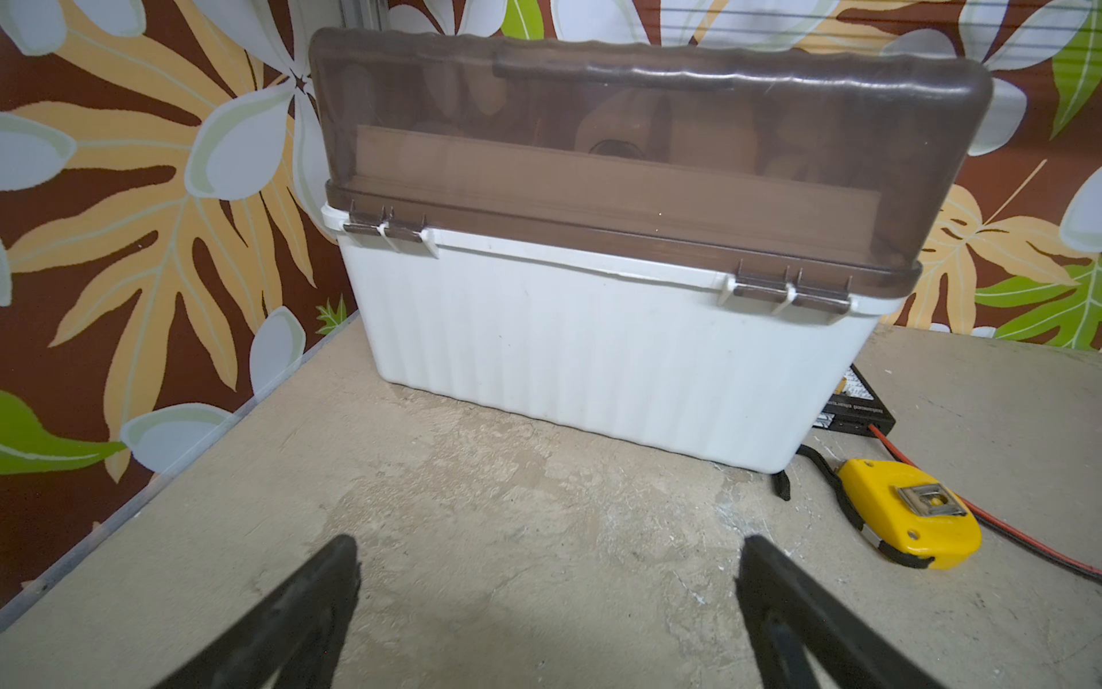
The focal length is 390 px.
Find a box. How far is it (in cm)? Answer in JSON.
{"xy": [596, 357], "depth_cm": 23.8}
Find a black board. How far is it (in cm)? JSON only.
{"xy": [858, 411], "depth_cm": 29.5}
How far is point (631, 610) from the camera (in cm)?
19.4
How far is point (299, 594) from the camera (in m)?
0.072
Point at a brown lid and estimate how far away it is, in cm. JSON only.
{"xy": [596, 119], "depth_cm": 18.2}
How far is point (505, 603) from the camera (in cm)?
19.4
